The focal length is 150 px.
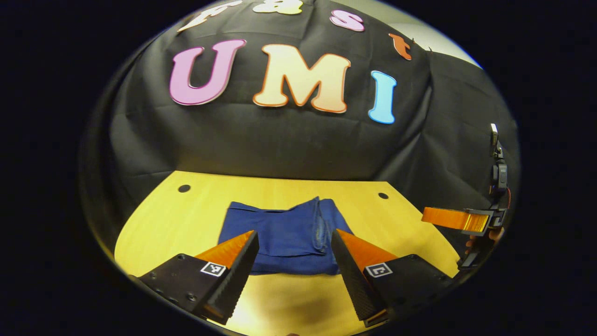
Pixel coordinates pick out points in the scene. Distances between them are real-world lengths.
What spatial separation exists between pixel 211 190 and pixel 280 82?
0.495 metres

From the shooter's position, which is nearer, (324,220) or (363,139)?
(324,220)

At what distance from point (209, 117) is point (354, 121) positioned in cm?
54.9

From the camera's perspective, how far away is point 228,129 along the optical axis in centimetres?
47.7

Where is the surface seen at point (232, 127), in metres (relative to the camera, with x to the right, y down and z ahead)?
(-0.234, -0.175, 0.476)

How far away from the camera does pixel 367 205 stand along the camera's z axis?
506 mm

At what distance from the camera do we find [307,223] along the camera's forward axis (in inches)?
14.31

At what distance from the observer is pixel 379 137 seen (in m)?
0.577

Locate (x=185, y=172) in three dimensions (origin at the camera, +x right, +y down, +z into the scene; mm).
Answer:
(-522, 8, 548)

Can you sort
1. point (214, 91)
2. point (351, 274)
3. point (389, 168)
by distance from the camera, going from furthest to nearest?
point (389, 168) > point (214, 91) > point (351, 274)

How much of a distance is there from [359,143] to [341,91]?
0.252 metres

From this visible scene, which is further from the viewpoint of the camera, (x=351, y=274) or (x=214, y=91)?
(x=214, y=91)

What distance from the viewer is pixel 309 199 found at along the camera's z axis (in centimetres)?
53.0

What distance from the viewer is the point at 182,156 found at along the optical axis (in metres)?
0.498

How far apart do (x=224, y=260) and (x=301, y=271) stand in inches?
8.92

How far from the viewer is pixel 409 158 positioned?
640 millimetres

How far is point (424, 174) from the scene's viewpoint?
22.30 inches

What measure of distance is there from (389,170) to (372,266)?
0.760 meters

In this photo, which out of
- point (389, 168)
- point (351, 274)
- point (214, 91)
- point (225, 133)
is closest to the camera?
point (351, 274)

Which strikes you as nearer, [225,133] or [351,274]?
[351,274]

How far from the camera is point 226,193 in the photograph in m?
0.487

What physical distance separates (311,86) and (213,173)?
1.826 feet

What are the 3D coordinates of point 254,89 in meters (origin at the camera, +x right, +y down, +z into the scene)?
(-0.146, -0.304, 0.410)
